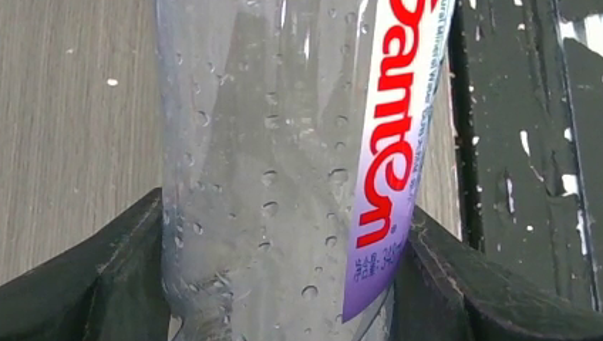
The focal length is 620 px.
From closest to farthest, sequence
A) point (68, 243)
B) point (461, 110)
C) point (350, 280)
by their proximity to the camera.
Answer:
point (350, 280) < point (68, 243) < point (461, 110)

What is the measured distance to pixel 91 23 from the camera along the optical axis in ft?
1.096

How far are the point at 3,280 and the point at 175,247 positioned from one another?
0.233m

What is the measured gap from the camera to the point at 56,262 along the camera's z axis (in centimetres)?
9.6

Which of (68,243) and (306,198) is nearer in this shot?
(306,198)

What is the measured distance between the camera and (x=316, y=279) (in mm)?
102

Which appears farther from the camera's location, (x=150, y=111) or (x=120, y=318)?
(x=150, y=111)

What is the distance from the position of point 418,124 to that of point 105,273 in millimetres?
54

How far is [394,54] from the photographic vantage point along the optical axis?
0.292 ft

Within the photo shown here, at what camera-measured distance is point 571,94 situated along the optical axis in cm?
36.0

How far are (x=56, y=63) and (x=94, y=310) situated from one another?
27.9 centimetres

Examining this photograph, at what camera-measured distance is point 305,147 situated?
93mm

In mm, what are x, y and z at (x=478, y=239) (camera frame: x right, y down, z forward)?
(96, 37, 340)

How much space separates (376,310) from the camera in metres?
0.111

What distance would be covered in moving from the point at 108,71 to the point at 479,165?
211 millimetres

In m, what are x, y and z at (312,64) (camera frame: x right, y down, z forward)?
(0.001, -0.015, 0.087)

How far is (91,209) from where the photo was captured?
31.4 centimetres

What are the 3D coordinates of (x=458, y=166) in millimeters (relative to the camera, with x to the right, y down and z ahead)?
(89, -2, 352)

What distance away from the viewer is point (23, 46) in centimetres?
32.6

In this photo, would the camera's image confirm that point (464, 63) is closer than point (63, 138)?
No

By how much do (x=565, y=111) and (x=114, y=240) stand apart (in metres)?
0.319

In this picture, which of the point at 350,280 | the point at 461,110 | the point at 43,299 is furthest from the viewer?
the point at 461,110

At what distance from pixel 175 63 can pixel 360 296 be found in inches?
1.95
